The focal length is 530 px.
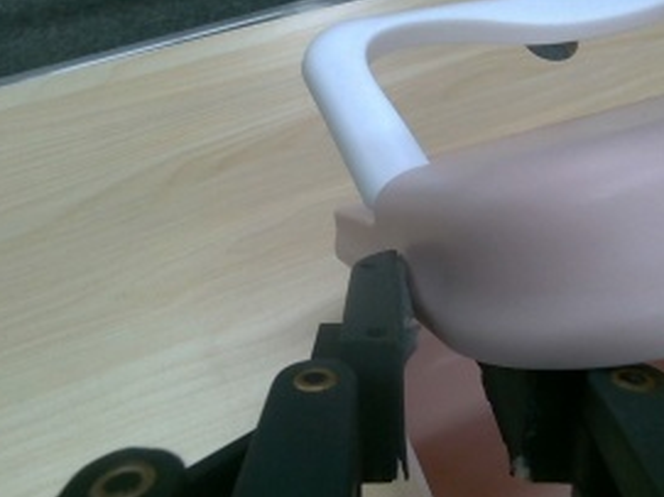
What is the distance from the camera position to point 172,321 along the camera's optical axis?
33.4 centimetres

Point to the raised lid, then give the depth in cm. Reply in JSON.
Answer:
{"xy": [655, 214], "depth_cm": 6.2}

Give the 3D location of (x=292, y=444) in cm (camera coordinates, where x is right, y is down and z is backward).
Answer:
(-0.4, 2.2, -6.1)

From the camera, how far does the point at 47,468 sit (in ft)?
0.99

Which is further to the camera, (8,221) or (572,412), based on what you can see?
(8,221)

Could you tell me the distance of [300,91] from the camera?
0.40 m

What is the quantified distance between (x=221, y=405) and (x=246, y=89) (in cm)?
22.4

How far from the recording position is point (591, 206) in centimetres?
6.3

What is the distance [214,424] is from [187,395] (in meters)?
0.02

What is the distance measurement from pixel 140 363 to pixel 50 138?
171 millimetres

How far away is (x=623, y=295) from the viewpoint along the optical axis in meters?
0.06

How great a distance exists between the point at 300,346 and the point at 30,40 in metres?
1.20

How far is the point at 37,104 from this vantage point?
0.39 m

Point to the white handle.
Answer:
(361, 104)

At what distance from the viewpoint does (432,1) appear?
434 millimetres

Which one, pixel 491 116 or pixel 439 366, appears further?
pixel 491 116

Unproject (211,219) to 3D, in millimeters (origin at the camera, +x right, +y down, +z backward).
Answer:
(-77, -19, -360)

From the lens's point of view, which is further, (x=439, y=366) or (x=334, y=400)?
(x=439, y=366)

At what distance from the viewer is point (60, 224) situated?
1.171 feet
